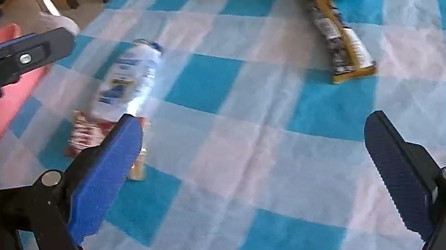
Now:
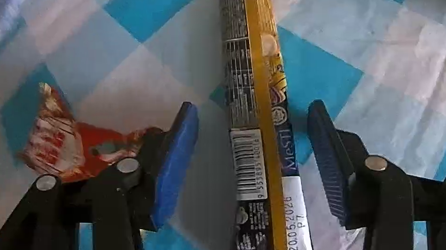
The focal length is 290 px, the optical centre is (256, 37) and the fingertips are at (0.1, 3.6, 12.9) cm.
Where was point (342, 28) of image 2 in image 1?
[230, 43]
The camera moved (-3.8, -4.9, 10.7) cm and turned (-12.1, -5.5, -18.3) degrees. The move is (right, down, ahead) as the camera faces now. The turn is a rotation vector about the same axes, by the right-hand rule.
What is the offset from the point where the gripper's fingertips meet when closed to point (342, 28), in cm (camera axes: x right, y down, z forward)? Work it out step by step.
Same point in image 1: (230, 43)
Lens distortion: small
Corrected for the turn = (230, 43) rotated by (12.1, 5.5, 18.3) degrees = (267, -22)
Shift in x = 267 - 342 = -75 px
Pixels from centre = 267 - 256 = 11 px
Depth = (focal length * move right - pixels from centre * move ahead) / shift = (290 * (-3.8) - 11 * 10.7) / (-75) = (-1102 - 117.7) / (-75) = -1219.7 / (-75) = 16.3 cm
Right of the camera ~ 5.0 cm
Down from the camera ~ -0.5 cm
From the fingertips = (right, down, depth) - fingertips = (5.0, -0.5, 16.3) - (0.1, 3.6, 12.9) = (4.9, -4.1, 3.4) cm
Between the fingers? no
